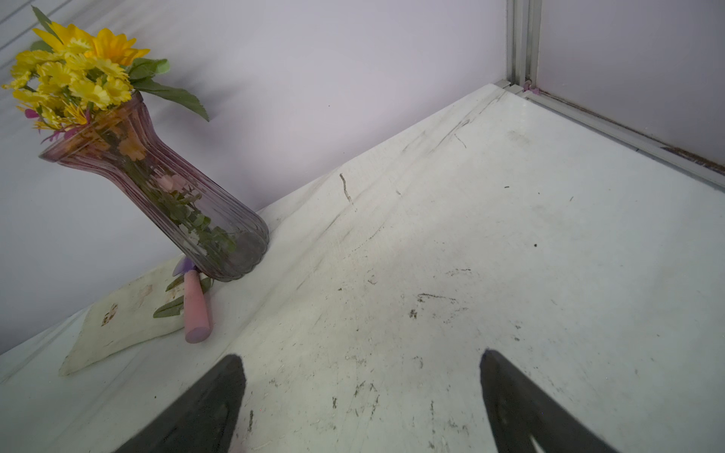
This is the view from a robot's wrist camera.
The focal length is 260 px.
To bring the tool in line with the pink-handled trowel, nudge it left.
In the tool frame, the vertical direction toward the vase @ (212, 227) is down.
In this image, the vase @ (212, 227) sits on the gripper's left.
